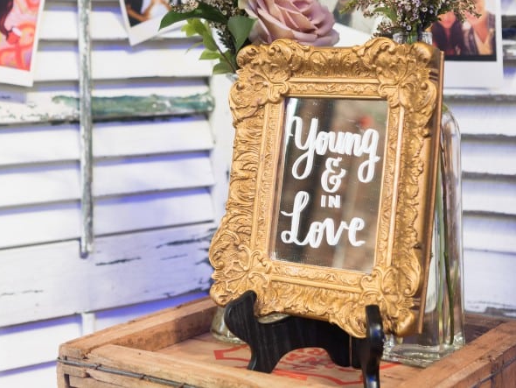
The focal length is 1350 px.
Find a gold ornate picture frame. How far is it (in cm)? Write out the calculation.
Location: (332, 180)
Opposite edges: (316, 318), (348, 49)
Span in the image = √((348 - 316)² + (318 - 49)²) = 271 px
Physical span ≈ 20.4 cm
Depth = focal length · physical span / span in the image = 1350 · 20.4 / 271 = 101.6 cm
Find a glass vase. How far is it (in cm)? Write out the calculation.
Location: (442, 255)
Opposite edges: (430, 35), (430, 363)
Span in the image = 363 - 35 = 328 px
Physical span ≈ 26.1 cm
Depth = focal length · physical span / span in the image = 1350 · 26.1 / 328 = 107.4 cm
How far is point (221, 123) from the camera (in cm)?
141.1
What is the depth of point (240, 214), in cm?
104.7
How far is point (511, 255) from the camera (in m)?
1.273
